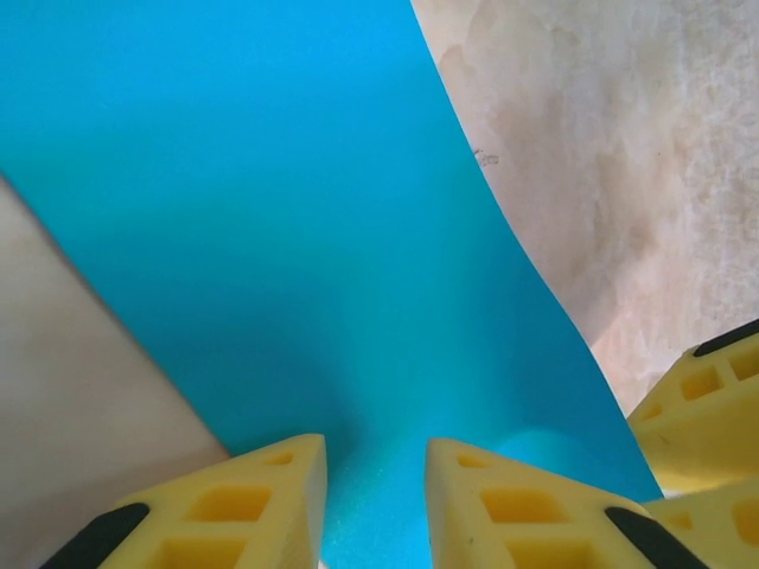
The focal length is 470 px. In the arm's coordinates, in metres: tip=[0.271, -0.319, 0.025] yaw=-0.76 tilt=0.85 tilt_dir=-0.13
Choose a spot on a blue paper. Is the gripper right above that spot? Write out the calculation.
Blue paper: pixel (252, 171)
Spot straight below the gripper: (345, 446)
Offset right in the image ≈ -0.022 m
Offset up in the image ≈ 0.056 m
Image right, in the arm's axes = (cos(yaw), sin(yaw)) = (cos(-0.76), sin(-0.76)) = (0.725, -0.689)
Image up, in the arm's axes = (-sin(yaw), cos(yaw)) = (0.689, 0.725)
Move = offset right × image right + offset up × image up = -0.022 × (0.725, -0.689) + 0.056 × (0.689, 0.725) = (0.023, 0.056) m
Goal = tip + move = (0.271, -0.319) + (0.023, 0.056) = (0.294, -0.263) m
Distance to move = √(0.023² + 0.056²) = 0.061 m
Lined up (within 0.02 m)? 0.061 ≥ 0.02, so no
